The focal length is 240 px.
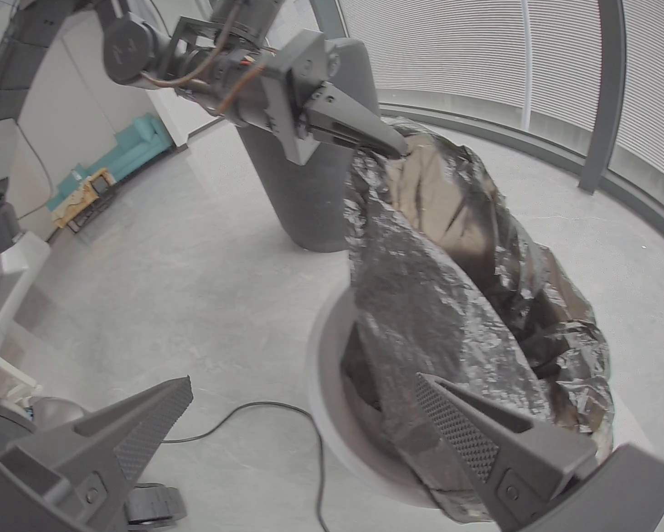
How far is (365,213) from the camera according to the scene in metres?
0.141

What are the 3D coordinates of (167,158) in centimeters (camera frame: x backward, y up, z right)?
(-257.8, 149.8, -222.8)

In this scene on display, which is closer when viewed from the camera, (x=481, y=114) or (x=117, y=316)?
(x=117, y=316)

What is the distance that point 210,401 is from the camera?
0.399m

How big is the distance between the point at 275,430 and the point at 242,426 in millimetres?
66

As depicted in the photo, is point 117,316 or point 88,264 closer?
point 117,316

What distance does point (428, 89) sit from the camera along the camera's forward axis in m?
0.991

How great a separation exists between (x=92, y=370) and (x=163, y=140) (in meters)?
3.379

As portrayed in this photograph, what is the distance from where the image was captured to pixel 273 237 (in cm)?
71.2

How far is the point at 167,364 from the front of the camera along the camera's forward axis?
1.566 ft

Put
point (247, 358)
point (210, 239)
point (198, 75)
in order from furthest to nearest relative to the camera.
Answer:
point (210, 239) > point (247, 358) > point (198, 75)

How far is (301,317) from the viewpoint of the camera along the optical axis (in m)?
0.498

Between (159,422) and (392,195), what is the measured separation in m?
0.166

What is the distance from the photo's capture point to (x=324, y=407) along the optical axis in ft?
0.488

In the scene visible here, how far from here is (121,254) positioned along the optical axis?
98.3cm

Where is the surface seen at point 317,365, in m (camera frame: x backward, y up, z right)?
(-0.177, -0.078, -0.010)

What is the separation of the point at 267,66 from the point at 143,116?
4169mm

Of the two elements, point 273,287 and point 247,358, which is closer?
point 247,358

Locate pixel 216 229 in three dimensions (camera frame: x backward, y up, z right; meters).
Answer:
(-0.849, 0.145, -0.453)

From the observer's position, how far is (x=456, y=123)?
92.2 centimetres

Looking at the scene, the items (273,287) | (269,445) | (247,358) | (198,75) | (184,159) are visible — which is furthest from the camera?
(184,159)

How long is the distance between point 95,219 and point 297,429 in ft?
10.246

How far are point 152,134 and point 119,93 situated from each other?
0.989m
